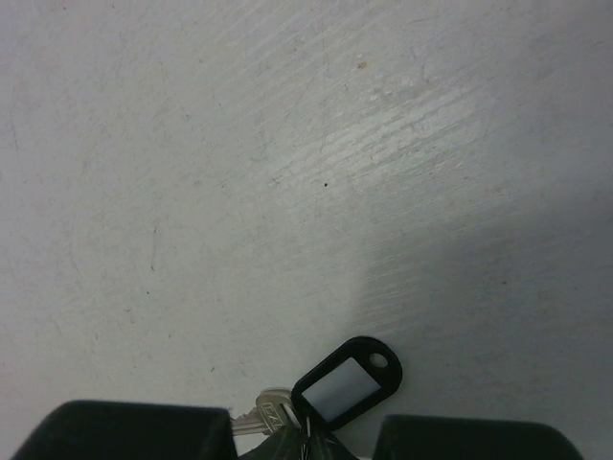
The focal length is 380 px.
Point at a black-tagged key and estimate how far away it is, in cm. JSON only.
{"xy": [360, 374], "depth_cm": 11.9}
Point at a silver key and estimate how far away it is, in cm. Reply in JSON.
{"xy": [266, 417], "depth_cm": 15.2}
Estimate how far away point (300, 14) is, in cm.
9.4
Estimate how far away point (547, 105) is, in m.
0.08
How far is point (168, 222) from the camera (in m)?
0.15
